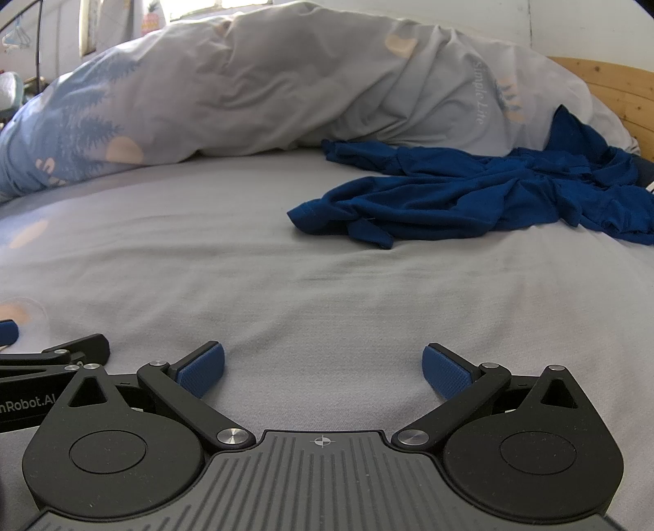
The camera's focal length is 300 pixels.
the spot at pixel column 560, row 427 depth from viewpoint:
5cm
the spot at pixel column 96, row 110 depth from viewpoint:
40cm
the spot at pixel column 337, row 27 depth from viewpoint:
45cm
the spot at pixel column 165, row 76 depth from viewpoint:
41cm
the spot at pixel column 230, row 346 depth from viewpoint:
15cm
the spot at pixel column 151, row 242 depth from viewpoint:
24cm
